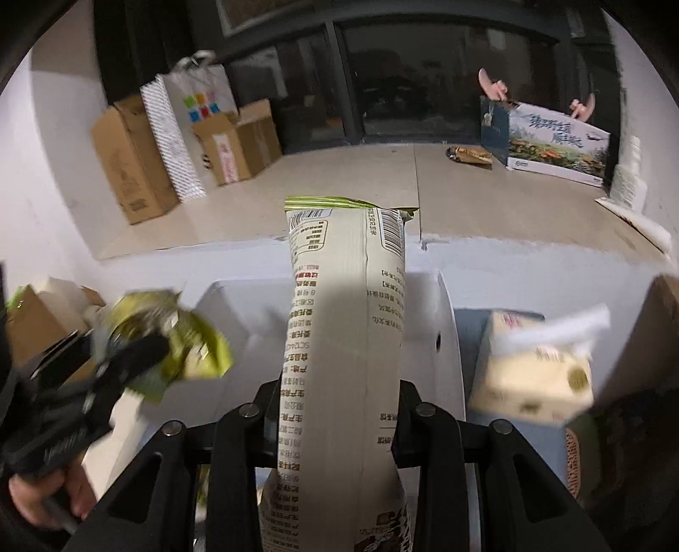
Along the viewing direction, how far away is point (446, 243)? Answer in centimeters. Somewhere near 28.9 centimeters.
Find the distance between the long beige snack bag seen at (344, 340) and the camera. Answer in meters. The depth is 0.079 meters.
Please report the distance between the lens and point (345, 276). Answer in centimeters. It's 8.7 centimeters away.
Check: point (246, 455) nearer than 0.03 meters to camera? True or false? false
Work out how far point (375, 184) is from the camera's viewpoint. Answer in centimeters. I'd say 43.7 centimeters.
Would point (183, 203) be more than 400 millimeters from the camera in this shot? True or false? true
